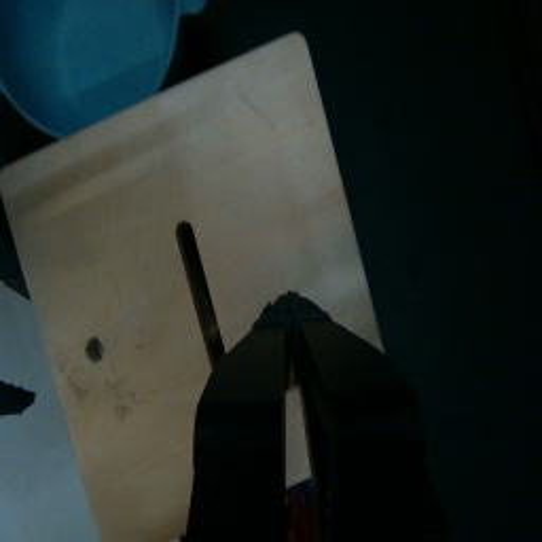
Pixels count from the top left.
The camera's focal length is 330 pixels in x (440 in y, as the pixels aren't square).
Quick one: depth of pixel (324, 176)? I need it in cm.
That's 15.5 cm.

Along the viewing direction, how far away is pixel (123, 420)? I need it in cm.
Its depth is about 15.6 cm.

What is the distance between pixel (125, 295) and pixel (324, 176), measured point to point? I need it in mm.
Roughly 102 mm in a straight line.

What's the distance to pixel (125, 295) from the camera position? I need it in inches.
6.1 in, roughly.

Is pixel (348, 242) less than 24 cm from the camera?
Yes.

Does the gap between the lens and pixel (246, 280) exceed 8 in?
No.

